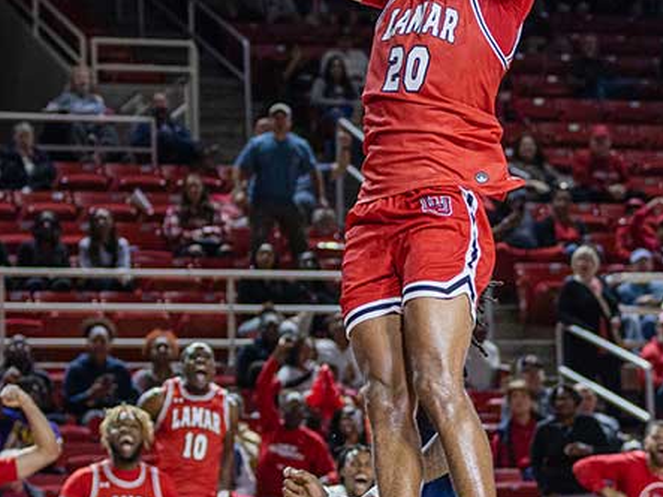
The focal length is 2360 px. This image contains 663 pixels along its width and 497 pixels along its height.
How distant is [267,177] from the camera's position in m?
17.6

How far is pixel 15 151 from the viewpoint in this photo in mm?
19044

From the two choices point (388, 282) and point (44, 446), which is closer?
point (388, 282)

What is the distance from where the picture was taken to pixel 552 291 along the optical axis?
18077mm

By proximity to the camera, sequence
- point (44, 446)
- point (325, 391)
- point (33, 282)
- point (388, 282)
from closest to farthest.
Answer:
point (388, 282) → point (44, 446) → point (325, 391) → point (33, 282)

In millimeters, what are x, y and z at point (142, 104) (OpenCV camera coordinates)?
(-1738, -1333, 21814)

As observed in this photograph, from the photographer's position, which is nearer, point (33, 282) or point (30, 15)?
point (33, 282)

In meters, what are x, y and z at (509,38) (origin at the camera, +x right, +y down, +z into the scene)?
(0.51, -0.60, 6.71)

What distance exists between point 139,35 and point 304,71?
2.74 metres

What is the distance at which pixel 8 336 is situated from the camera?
16854 millimetres

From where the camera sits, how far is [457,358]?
6.35 metres

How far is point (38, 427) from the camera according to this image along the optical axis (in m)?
12.4

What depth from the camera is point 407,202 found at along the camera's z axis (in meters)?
6.47

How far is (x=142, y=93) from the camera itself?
22.4m

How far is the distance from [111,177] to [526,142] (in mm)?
3448

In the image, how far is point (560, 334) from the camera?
666 inches

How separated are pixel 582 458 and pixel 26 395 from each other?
4012mm

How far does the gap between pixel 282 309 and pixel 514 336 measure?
2.36 meters

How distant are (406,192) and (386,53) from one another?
45 centimetres

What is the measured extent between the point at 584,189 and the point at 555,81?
338cm

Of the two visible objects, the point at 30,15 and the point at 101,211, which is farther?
the point at 30,15

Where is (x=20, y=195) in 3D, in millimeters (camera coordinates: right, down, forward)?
(-2438, -418, 18597)

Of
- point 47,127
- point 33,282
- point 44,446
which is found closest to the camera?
point 44,446
